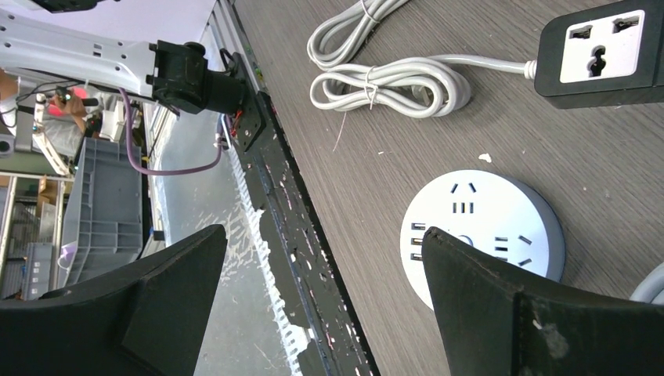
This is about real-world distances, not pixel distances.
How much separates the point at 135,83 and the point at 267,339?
0.388 metres

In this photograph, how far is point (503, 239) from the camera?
21.6cm

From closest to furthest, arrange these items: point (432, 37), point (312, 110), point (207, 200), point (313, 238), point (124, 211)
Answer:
point (432, 37), point (313, 238), point (312, 110), point (207, 200), point (124, 211)

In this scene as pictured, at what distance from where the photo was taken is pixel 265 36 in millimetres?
553

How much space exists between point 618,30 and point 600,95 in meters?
0.034

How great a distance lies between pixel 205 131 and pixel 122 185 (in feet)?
1.888

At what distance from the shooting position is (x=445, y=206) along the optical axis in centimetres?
24.9

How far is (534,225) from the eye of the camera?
20.3 cm

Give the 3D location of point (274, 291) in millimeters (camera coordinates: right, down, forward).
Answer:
(-72, 134, 454)

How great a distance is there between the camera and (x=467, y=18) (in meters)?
0.280

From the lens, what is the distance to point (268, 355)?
17.75 inches

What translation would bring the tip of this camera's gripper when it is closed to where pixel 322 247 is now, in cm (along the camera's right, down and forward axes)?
(-0.4, 4.6, 24.5)

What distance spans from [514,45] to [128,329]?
28.9 cm

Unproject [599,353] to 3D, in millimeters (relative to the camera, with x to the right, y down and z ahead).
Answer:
(44, 26, 55)

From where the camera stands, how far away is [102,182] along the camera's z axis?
1061 millimetres

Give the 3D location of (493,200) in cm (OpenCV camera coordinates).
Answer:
(11.0, 0.5, 22.3)

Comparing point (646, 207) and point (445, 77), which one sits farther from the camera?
point (445, 77)

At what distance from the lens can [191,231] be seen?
2.325 feet

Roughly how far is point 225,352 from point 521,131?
20.58 inches

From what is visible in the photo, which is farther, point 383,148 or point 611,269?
point 383,148

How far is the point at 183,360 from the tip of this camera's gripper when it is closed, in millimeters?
70

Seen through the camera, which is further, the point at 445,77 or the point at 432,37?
the point at 432,37

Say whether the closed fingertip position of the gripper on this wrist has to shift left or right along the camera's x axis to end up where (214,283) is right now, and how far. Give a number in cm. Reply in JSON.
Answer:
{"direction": "left", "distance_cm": 4.3}

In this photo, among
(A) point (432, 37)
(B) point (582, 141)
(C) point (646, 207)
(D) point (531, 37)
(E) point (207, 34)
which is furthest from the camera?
(E) point (207, 34)

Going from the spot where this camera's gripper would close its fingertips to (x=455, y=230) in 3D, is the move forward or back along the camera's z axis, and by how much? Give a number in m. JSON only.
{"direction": "forward", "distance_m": 0.092}

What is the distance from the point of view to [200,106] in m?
0.510

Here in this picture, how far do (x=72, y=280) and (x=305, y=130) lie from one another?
1.031 meters
